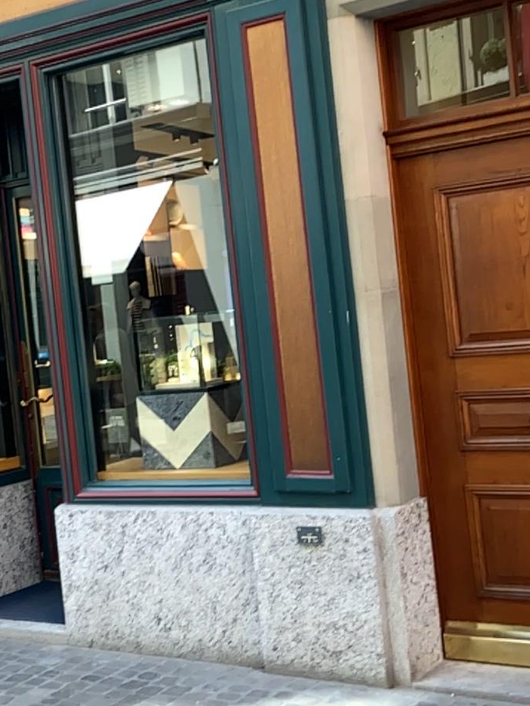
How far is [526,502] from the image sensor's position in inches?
197

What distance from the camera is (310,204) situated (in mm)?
4996

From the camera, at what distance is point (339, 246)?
4.94 m

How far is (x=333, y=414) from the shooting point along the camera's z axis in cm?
505

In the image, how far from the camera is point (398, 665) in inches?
196

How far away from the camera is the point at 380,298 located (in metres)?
4.99
